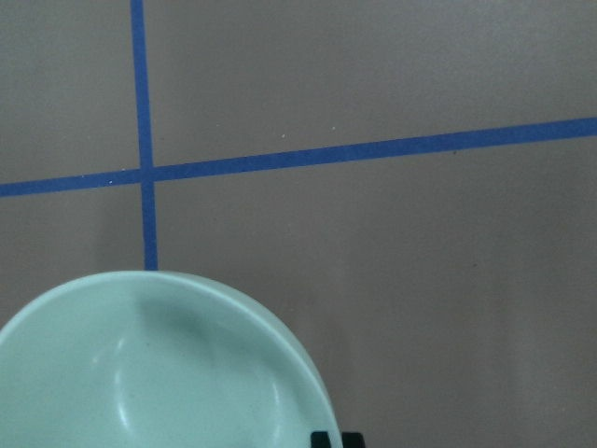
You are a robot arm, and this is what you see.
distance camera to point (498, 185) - 24 centimeters
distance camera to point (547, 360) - 23 centimeters
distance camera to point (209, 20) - 29 centimeters
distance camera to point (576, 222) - 23 centimeters
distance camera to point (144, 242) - 30 centimeters
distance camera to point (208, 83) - 29 centimeters
